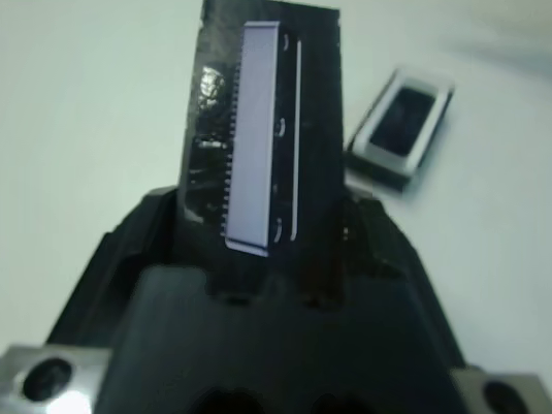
1. When you look at this photo, can you tell me which of the two, the box at <402, 128> or the point at <68, 42>, is positioned farther away from the camera that took it?
point at <68, 42>
2. How far off is the lid at <264, 124> from whoever took this picture? Use centimetres. Number only.
10.1
3. How far does the camera sit from the point at <194, 155>? Use centimetres. Number only.
9.7
4. What's the camera's distance to the point at <1, 216>? Use centimetres. Number only.
18.1
5. From where this photo was taken, how far away is the point at <394, 115>? Use centimetres. Number only.
22.9
6. Along the viewing direction, how far away is the point at <124, 141>? Use centimetres. Number only.
22.0
7. Which of the two, the point at <480, 99> or the point at <365, 12>, is further from the camera?
point at <365, 12>
